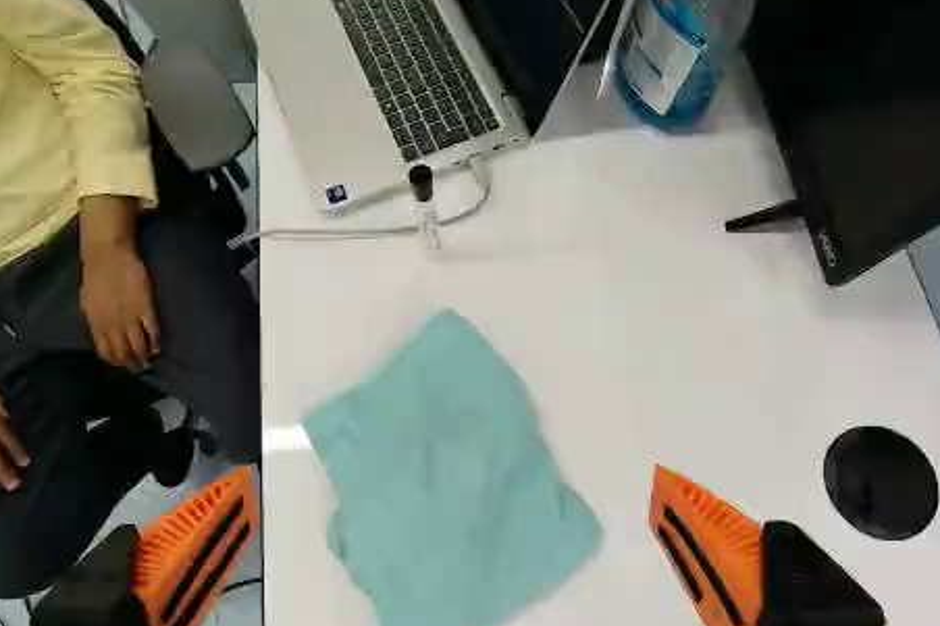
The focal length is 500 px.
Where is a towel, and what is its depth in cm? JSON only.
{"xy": [448, 498], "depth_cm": 39.8}
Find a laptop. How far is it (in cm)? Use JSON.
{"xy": [408, 59], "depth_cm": 52.4}
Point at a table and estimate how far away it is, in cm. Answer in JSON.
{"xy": [676, 329], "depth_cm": 44.1}
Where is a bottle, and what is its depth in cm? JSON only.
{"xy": [670, 55], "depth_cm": 43.1}
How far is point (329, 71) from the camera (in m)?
0.526
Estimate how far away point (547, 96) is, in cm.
46.6
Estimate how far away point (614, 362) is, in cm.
43.6
